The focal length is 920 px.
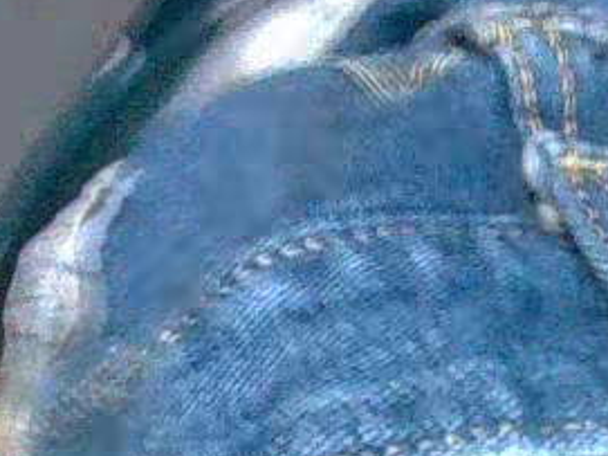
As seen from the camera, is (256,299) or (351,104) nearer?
(256,299)

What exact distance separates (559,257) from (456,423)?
37 mm

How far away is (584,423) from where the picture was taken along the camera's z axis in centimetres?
9.6

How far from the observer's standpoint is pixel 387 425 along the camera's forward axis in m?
0.088

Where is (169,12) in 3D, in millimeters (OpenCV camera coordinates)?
(-49, -80, 367)

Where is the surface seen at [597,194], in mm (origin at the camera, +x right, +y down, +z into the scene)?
(43, -5, 131)

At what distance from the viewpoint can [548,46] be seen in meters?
0.154

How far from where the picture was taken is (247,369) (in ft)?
0.324

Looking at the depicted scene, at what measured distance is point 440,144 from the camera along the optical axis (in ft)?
0.442

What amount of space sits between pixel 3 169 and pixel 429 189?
0.224m

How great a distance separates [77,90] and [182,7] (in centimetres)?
6.1

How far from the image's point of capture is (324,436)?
0.285 feet

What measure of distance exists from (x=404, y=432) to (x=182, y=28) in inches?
12.15

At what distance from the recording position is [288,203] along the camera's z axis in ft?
0.406

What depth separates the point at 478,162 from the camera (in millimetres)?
133

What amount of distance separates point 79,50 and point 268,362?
0.831ft

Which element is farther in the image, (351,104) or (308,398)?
(351,104)

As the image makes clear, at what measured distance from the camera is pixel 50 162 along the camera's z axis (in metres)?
0.335

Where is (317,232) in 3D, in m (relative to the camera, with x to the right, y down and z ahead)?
(0.002, 0.001, 0.115)

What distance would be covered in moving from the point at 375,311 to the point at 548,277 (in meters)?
0.025
